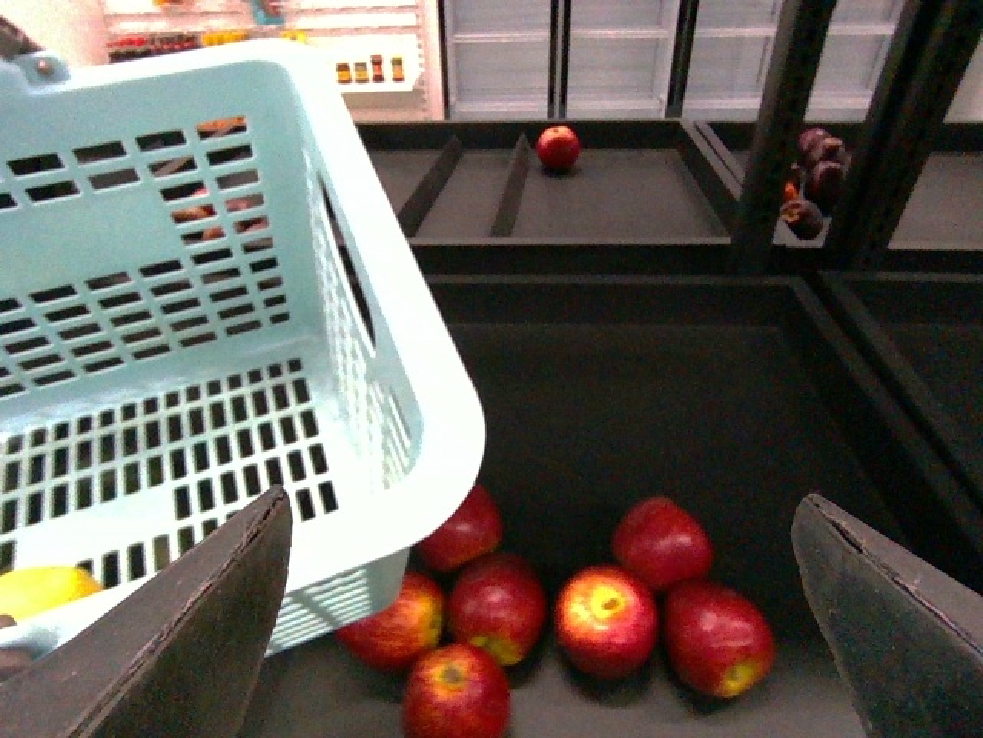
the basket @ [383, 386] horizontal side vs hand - left
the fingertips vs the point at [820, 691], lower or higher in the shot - higher
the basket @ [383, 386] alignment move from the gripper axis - left by 5.1 cm, down by 5.3 cm
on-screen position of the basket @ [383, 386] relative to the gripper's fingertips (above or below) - above
